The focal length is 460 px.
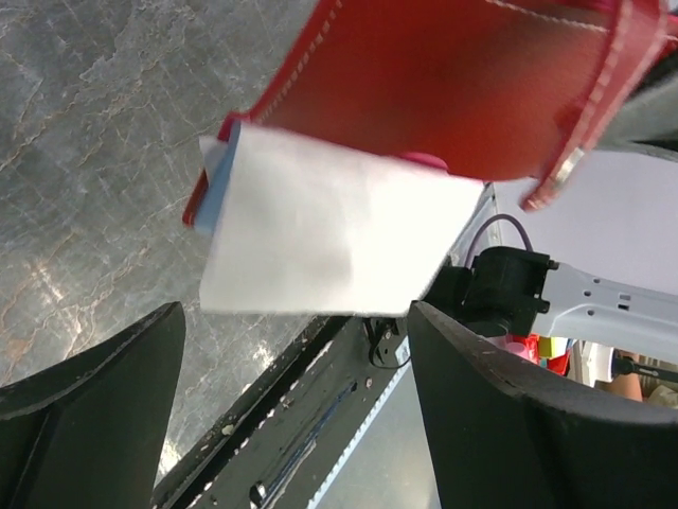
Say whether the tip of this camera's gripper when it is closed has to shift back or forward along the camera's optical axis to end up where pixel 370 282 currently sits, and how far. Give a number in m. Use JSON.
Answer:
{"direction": "forward", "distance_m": 0.025}

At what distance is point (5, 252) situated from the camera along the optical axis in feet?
0.720

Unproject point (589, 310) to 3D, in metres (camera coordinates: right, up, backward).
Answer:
(0.227, -0.051, -0.434)

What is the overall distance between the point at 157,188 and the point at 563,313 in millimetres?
368

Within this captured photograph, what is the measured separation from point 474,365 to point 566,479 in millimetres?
33

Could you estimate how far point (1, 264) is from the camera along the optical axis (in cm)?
21.8

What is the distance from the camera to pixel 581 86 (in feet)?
0.372

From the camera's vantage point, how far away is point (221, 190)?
0.473 feet

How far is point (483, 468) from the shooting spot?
0.092 meters

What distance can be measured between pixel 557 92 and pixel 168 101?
0.247m

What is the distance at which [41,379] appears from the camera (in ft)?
0.268

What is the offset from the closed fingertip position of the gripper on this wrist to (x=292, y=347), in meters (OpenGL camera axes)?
(-0.027, -0.063, -0.257)

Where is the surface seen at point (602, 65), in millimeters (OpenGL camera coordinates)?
(49, 36, -90)

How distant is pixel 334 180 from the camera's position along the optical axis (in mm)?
147

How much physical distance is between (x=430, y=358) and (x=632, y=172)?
2.153 ft

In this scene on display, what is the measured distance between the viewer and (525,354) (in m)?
0.825

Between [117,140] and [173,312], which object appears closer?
[173,312]

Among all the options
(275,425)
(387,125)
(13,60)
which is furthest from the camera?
(275,425)

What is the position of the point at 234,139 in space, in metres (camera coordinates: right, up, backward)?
(-0.032, 0.035, -0.138)

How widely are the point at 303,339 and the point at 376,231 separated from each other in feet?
0.892

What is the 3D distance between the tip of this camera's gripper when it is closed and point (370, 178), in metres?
0.050

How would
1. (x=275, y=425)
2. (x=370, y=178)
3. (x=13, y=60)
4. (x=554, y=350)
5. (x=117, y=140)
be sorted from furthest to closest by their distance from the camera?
(x=554, y=350), (x=275, y=425), (x=117, y=140), (x=13, y=60), (x=370, y=178)

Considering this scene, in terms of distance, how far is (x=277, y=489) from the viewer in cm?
38.8

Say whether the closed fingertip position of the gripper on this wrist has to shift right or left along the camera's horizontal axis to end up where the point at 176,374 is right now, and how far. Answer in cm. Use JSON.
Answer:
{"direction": "left", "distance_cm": 3.4}

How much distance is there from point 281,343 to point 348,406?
0.410 ft

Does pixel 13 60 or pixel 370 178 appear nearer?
pixel 370 178

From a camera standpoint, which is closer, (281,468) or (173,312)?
(173,312)
